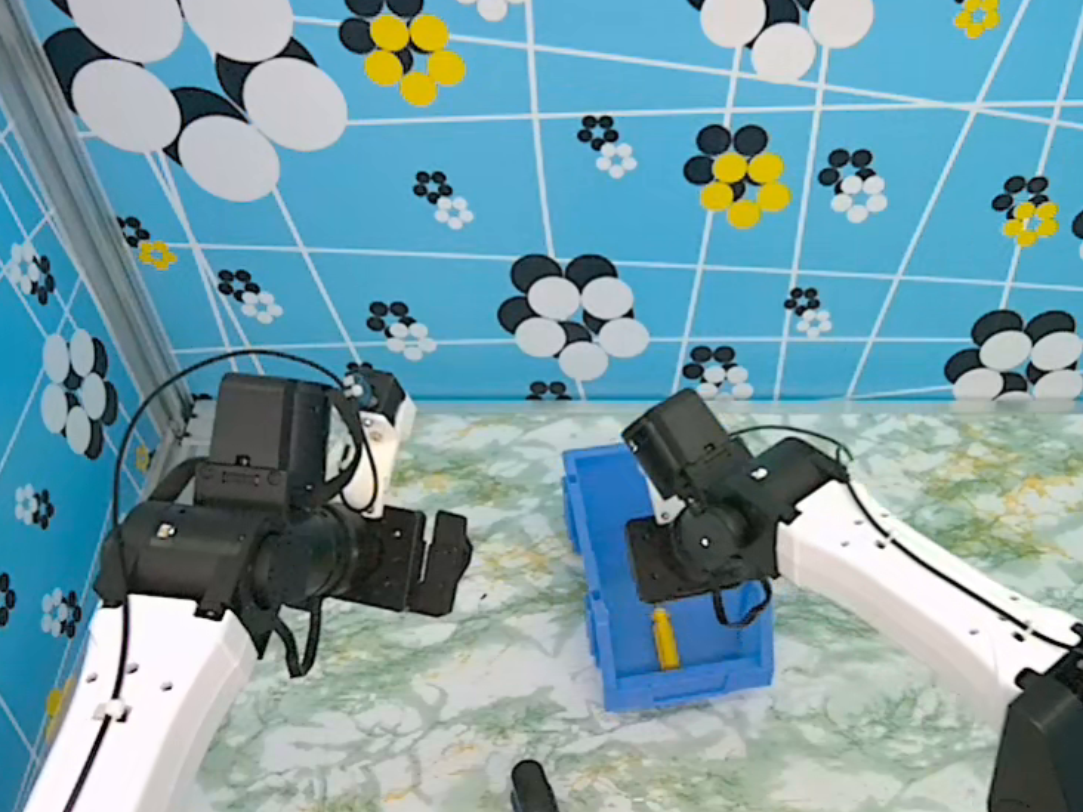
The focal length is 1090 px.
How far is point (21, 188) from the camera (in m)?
0.98
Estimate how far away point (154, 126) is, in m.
1.00
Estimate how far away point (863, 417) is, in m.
1.22
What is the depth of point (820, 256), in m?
1.11
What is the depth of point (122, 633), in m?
0.49
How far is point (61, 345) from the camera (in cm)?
105.4
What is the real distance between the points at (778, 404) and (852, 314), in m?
0.15
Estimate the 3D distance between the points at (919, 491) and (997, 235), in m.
0.27
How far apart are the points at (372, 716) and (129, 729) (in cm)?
53.9
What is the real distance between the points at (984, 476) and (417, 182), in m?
0.66
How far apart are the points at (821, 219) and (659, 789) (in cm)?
57.6
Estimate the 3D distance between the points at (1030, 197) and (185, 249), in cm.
84.6
